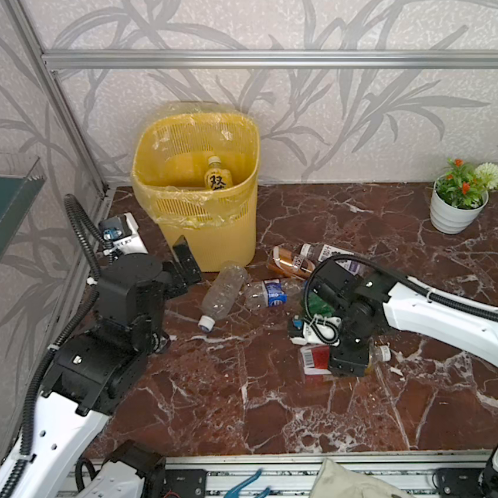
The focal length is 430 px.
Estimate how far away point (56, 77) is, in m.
0.99
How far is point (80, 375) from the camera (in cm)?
45.8
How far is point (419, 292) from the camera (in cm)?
58.5
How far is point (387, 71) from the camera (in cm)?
101.7
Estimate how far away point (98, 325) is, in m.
0.50
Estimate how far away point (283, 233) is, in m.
1.12
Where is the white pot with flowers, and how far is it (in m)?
(458, 196), 1.052 m
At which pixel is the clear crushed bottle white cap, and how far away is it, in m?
(224, 294), 0.951 m
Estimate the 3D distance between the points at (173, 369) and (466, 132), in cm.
92.8
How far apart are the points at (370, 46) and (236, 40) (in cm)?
29.8
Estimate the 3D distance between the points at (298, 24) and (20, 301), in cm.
83.7
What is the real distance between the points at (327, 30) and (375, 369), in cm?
73.1
